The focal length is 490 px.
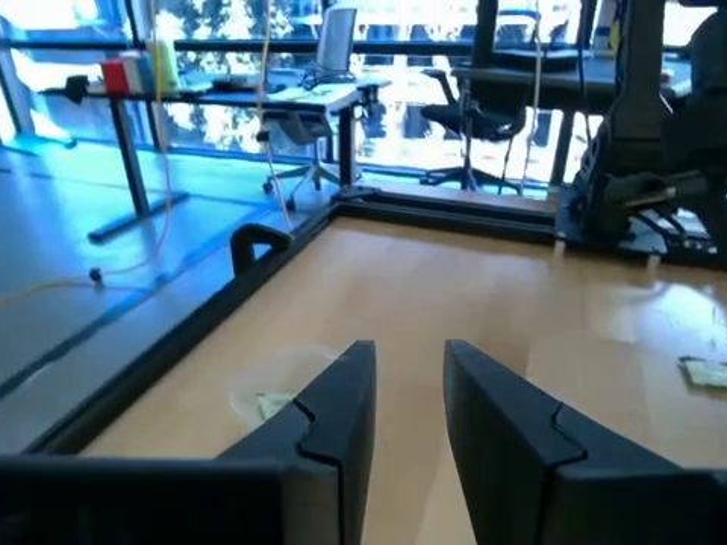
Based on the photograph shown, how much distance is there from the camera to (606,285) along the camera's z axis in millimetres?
565

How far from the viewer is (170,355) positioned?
0.420 m

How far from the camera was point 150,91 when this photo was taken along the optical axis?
6.716ft

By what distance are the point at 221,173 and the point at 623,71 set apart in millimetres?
3310

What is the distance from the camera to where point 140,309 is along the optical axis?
6.629ft

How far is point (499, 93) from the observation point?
109.9 centimetres

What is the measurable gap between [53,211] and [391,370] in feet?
10.435

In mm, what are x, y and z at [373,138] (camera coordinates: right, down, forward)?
(63, -909, 3338)

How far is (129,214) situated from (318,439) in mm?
3157

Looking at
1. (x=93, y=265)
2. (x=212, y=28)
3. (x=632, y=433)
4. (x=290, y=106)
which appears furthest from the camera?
(x=212, y=28)

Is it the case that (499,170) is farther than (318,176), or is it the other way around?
(318,176)

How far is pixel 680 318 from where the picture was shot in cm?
50.5

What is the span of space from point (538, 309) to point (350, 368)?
47.0cm

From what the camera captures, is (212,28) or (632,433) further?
(212,28)

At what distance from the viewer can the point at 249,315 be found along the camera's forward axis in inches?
19.50

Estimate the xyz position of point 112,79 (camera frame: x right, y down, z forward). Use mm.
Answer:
(-1088, -837, 2083)

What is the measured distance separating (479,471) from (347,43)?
2981mm

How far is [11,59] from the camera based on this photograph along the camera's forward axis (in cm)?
383.5

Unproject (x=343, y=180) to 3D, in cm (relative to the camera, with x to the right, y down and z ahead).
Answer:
(-10.5, -45.7, 245.5)

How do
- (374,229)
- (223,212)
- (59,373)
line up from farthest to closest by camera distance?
(223,212) → (59,373) → (374,229)

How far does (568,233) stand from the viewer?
63.2 centimetres

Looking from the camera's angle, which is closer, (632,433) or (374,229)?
(632,433)

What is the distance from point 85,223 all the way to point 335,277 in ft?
8.956
